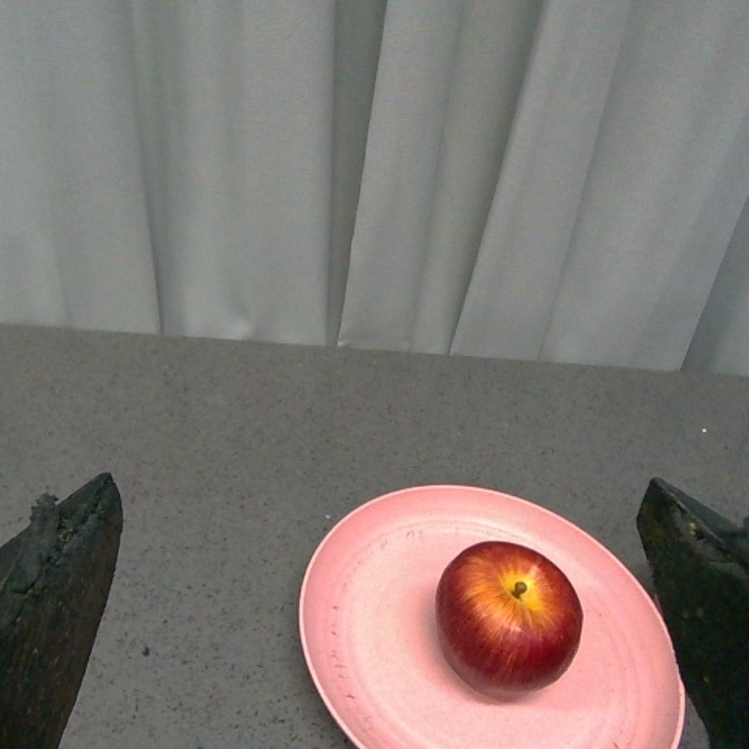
1. What lateral correction lines the TCP up with the plate at (386, 682), in centimetres?
About 3.0 cm right.
2. In the image, to point at the plate at (386, 682), up or down for the end effector?
Down, as the camera sees it.
3. Robot, how far forward along the tool axis is the plate at (386, 682) from your fingertips, in centimetres?
About 14.9 cm along the axis.
